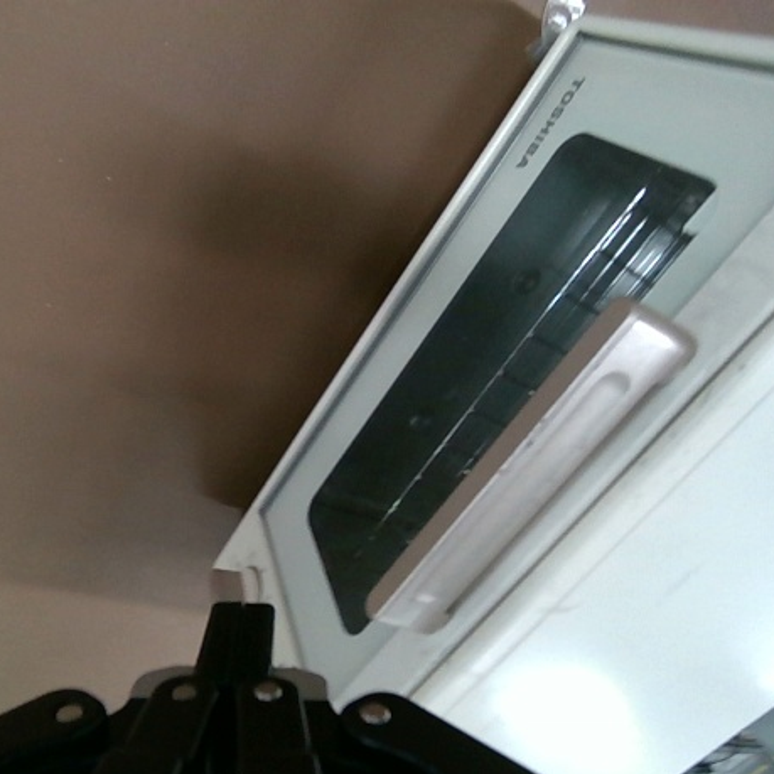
Which way should the silver bar handle be pushed to move it toward the middle of the photo, left or right?
[A] left
[B] right
Answer: [A] left
For the silver bar handle to come late in a sideways sweep across the picture, which side should the sweep start on, right or left?
[A] left
[B] right
Answer: [A] left
